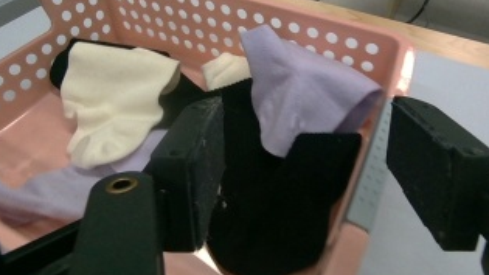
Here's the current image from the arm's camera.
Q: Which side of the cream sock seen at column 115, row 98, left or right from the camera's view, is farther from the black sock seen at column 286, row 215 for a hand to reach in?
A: Left
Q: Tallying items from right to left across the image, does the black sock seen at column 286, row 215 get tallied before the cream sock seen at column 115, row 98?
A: Yes
